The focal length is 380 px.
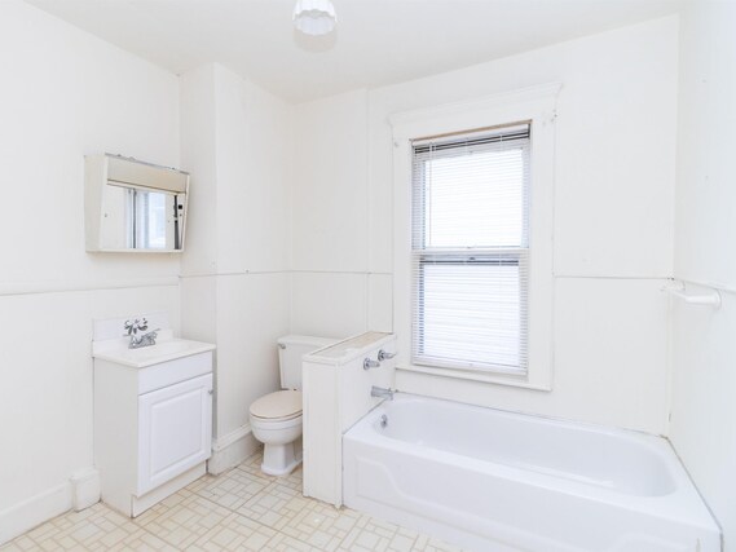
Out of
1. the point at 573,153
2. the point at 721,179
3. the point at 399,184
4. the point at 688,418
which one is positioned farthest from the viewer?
the point at 399,184

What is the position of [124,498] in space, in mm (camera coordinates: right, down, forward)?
(-1226, 1119, 1868)

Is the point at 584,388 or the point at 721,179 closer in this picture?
the point at 721,179

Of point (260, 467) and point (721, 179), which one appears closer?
point (721, 179)

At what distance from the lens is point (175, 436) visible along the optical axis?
6.55 feet

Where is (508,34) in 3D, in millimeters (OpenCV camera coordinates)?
(749, -1293, 2058)

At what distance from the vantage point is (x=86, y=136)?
195cm

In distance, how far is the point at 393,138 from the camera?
2.54 metres

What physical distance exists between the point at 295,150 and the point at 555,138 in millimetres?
1801

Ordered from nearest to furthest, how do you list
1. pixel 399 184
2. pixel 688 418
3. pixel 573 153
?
pixel 688 418 → pixel 573 153 → pixel 399 184

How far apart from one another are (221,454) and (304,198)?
1843 mm

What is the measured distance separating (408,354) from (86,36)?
257cm

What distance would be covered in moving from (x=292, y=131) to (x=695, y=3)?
7.75ft

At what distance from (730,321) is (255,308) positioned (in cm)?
239

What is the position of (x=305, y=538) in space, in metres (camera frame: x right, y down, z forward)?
(-0.29, 1.21, 1.74)

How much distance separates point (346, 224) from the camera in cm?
275

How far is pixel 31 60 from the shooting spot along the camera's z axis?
1737mm

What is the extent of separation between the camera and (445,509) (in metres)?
1.75

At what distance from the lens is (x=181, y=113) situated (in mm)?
2415

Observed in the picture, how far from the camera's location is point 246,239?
2522 millimetres

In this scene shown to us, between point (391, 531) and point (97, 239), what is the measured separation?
6.75 ft

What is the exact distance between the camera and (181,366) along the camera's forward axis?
203 centimetres

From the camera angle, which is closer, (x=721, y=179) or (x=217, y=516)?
(x=721, y=179)
